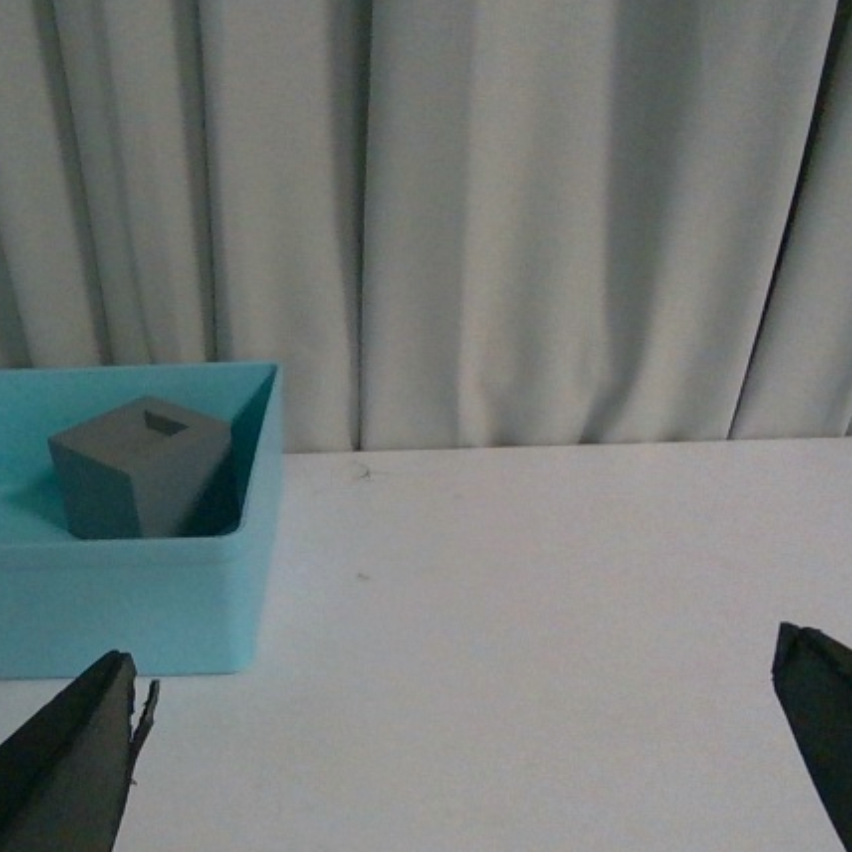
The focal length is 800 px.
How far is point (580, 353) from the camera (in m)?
0.66
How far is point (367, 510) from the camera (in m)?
0.61
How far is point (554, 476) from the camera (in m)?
0.65
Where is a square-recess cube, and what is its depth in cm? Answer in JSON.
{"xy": [144, 468], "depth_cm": 50.5}
